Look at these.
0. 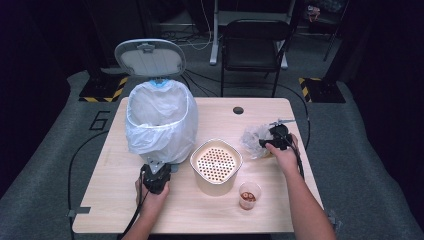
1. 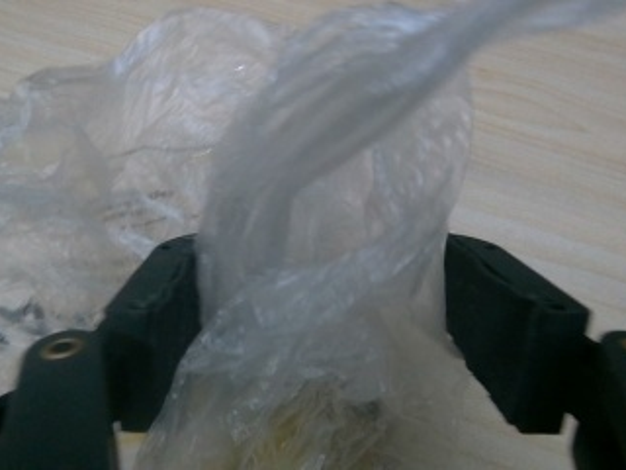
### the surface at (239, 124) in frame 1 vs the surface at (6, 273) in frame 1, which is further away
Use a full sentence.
Of the two, the surface at (239, 124) in frame 1 and the surface at (6, 273) in frame 1, the farther is the surface at (239, 124) in frame 1.

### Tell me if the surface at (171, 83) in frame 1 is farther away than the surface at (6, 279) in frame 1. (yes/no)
Yes

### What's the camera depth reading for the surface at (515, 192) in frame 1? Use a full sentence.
The distance from the camera to the surface at (515, 192) in frame 1 comes out to 6.3 in.

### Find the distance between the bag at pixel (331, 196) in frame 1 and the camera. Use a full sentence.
The distance from the camera to the bag at pixel (331, 196) in frame 1 comes out to 5.8 in.

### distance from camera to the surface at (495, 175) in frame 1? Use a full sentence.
The estimated depth of the surface at (495, 175) in frame 1 from the camera is 6.4 in.

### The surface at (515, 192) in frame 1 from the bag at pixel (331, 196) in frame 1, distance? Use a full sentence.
Going straight from the surface at (515, 192) in frame 1 to the bag at pixel (331, 196) in frame 1 covers 2.7 in.

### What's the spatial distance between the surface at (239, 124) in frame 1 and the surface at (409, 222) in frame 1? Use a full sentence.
The segment joining the surface at (239, 124) in frame 1 and the surface at (409, 222) in frame 1 has a length of 2.9 in.

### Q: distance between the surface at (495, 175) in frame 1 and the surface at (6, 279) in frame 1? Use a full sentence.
Between the surface at (495, 175) in frame 1 and the surface at (6, 279) in frame 1, the distance is 6.6 in.

